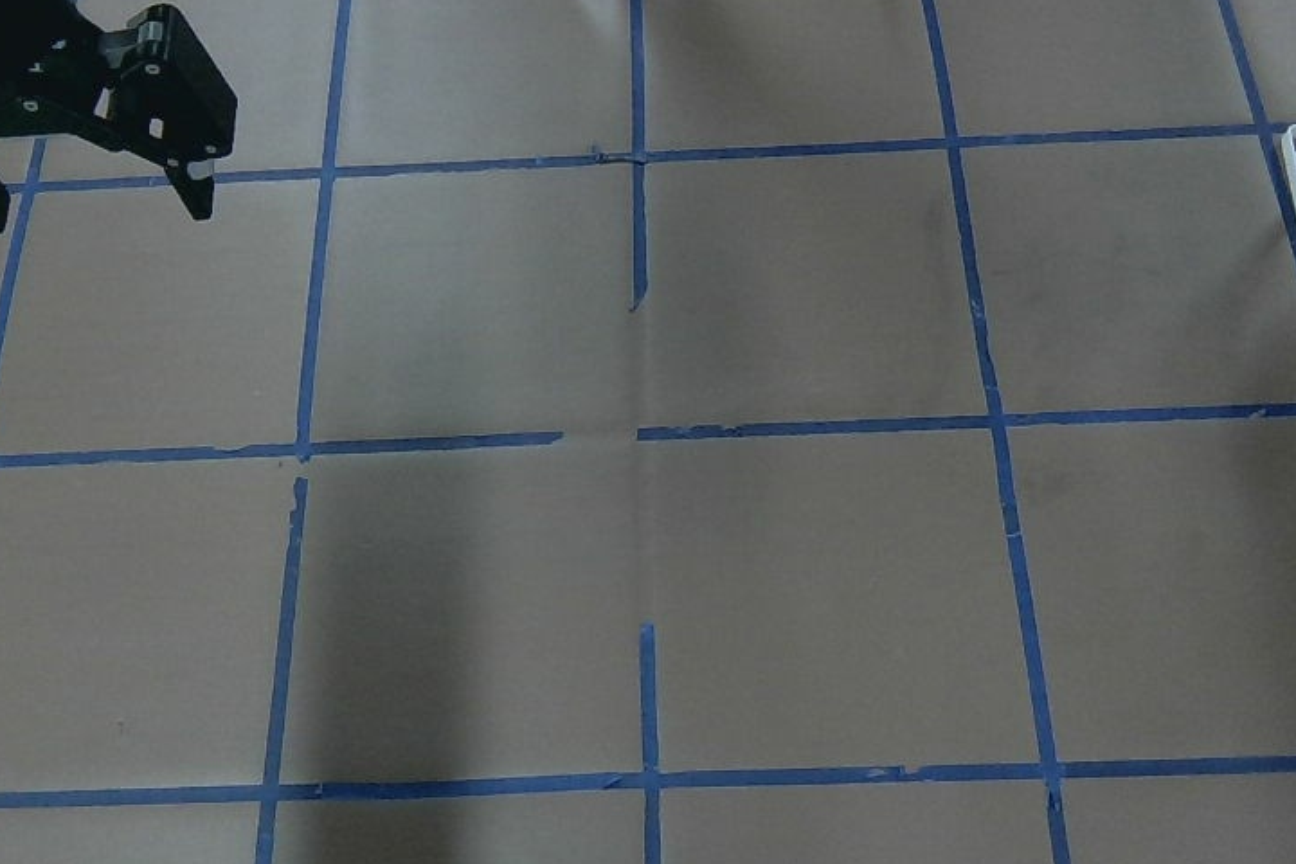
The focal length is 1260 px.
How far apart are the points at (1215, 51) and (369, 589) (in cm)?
77.2
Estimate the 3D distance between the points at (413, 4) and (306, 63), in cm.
10.3
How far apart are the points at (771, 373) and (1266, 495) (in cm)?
33.9
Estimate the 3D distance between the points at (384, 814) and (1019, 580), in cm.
43.6
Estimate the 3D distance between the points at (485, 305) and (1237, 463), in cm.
53.8
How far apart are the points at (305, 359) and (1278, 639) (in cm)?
68.9
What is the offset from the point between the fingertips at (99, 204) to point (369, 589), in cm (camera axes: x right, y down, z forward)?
6.3, 20.2, 28.9
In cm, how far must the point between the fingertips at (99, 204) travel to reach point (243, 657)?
36.9
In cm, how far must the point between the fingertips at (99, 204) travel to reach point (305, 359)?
37.1
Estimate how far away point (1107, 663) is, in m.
0.800
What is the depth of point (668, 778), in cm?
78.3
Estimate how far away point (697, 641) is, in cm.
82.3
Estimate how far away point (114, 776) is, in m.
0.803
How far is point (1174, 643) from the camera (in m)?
0.801
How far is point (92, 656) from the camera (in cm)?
83.6
